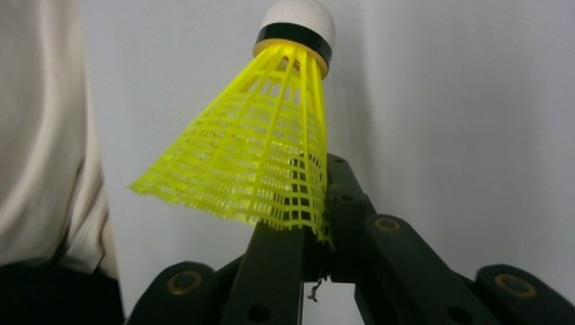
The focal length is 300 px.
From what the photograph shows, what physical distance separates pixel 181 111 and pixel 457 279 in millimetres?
152

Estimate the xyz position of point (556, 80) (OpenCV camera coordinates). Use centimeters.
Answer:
(12.1, -3.7, 13.2)

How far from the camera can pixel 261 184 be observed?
0.231 ft

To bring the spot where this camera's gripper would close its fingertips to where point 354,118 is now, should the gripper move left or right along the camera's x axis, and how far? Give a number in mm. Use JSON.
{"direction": "right", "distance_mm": 25}

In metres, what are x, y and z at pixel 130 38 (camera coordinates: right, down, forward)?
(-0.089, -0.071, 0.168)

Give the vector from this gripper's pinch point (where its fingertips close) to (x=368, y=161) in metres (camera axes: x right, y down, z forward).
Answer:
(0.032, -0.007, 0.036)

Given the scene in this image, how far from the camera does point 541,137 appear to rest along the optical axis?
13.4cm

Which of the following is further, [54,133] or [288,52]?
[54,133]

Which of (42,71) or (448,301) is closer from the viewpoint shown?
(448,301)

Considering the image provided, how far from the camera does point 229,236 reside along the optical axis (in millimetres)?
165

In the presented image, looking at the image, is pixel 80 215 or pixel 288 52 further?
pixel 80 215

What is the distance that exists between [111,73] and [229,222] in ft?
0.364

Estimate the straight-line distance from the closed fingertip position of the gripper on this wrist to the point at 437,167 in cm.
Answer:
7.1

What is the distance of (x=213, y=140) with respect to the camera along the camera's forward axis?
0.071 m

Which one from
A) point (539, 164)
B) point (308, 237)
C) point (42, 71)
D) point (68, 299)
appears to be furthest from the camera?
point (68, 299)

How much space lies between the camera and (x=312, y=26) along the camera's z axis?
0.243 ft

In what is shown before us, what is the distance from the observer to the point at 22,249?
0.221 m

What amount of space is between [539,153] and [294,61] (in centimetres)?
13.0

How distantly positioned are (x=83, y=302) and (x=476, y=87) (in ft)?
1.169

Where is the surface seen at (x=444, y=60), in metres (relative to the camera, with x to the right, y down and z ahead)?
(0.075, -0.049, 0.139)

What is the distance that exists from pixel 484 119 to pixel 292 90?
0.110 m

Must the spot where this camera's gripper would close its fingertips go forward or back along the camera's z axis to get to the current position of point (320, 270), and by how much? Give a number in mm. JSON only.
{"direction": "back", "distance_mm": 39}

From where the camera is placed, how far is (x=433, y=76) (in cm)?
14.1

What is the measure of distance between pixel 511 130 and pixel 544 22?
0.049 meters

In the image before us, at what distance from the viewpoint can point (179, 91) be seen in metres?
0.164

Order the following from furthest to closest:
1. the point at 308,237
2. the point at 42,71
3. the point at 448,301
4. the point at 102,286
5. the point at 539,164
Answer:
the point at 102,286
the point at 42,71
the point at 539,164
the point at 308,237
the point at 448,301

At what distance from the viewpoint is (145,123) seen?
0.169m
